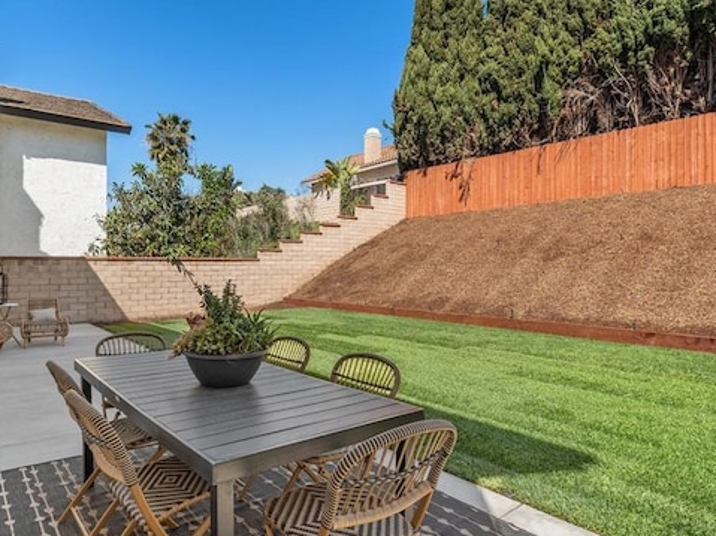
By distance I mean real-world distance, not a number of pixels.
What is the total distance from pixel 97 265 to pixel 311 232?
21.3 feet

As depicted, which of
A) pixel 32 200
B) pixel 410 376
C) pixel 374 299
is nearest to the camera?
pixel 410 376

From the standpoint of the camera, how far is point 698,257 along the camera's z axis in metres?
8.39

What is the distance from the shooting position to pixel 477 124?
586 inches

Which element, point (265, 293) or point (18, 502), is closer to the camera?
point (18, 502)

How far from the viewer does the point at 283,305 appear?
13.5 m

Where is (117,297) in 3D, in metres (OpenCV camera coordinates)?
(-5.81, 0.72, 11.25)

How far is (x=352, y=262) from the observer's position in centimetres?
1457

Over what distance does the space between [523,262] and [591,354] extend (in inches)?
164

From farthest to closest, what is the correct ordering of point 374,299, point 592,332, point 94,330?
point 374,299
point 94,330
point 592,332

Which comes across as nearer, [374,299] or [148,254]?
[374,299]

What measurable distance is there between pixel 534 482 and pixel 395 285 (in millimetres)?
8979

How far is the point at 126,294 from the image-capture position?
11393 mm

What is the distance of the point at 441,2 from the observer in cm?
1668

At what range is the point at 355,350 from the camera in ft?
23.1

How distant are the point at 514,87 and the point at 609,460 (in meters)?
12.9

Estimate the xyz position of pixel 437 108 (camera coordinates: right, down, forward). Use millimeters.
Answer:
(2500, -5141, 15777)

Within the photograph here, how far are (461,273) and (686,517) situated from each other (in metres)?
8.62

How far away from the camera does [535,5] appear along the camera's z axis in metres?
14.1

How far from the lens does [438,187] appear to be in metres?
15.5

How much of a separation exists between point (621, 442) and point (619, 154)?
9.81m

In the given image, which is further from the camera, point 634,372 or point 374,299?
point 374,299

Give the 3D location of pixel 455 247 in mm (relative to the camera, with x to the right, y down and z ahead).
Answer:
(2438, -541, 12655)
